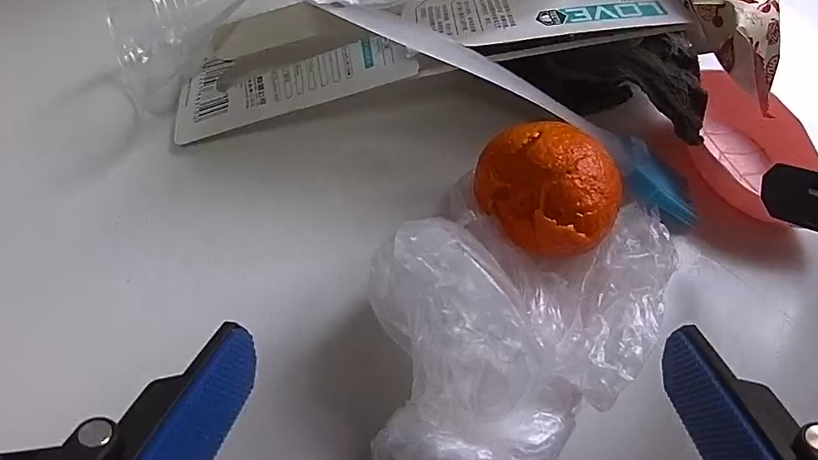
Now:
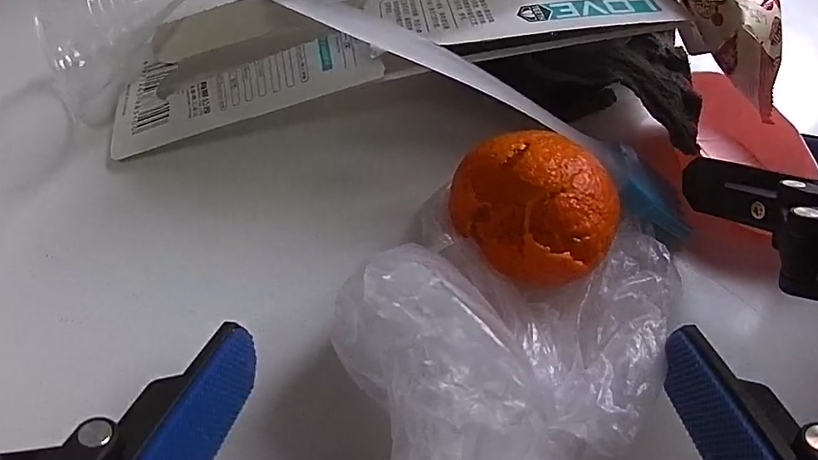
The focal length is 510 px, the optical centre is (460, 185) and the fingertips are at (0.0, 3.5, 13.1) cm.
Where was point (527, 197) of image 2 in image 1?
[542, 180]
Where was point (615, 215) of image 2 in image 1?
[617, 196]
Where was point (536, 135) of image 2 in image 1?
[549, 125]
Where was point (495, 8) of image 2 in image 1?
[517, 13]
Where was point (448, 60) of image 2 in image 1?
[474, 60]
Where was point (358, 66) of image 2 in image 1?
[396, 65]
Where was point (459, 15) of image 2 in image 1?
[485, 19]
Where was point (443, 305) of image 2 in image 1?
[458, 261]
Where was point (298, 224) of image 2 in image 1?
[341, 201]
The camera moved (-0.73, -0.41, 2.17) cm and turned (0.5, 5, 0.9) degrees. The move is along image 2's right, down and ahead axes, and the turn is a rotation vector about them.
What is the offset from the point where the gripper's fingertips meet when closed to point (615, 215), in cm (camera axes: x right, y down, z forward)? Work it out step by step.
Same point in image 1: (617, 196)
Lens distortion: small
Corrected for the turn = (617, 196) rotated by (-0.5, -5, -0.9) degrees = (570, 198)
Disparity in x = 570 − 615 = -45 px
Pixels from centre = 570 − 460 = 110 px
Depth = (focal length × move right − pixels from centre × move ahead) / disparity = (510 × (-0.73) − 110 × 2.17) / (-45) = (-372.3 − 238.7) / (-45) = -611 / (-45) = 13.6 cm
Right of the camera ≈ 4.3 cm
Down from the camera ≈ 0.8 cm
Offset = (right, down, depth) − fingertips = (4.3, 0.8, 13.6) − (0.0, 3.5, 13.1) = (4.3, -2.7, 0.5) cm
Between the fingers? no
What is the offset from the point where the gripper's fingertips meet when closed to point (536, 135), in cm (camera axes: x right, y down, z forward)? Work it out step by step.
Same point in image 1: (549, 125)
Lens distortion: small
Corrected for the turn = (549, 125) rotated by (-0.5, -5, -0.9) degrees = (503, 129)
Disparity in x = 503 − 536 = -33 px
Pixels from centre = 503 − 460 = 43 px
Depth = (focal length × move right − pixels from centre × move ahead) / disparity = (510 × (-0.73) − 43 × 2.17) / (-33) = (-372.3 − 93.31) / (-33) = -465.61 / (-33) = 14.1 cm
Right of the camera = (x − centre x) × depth / focal length = (536 − 460) × 14.1 / 510 = 2.1 cm
Down from the camera = (y − centre y) × depth / focal length = (135 − 185) × 14.1 / 510 = -1.4 cm
Offset = (right, down, depth) − fingertips = (2.1, -1.4, 14.1) − (0.0, 3.5, 13.1) = (2.1, -4.9, 1.0) cm
Between the fingers? no
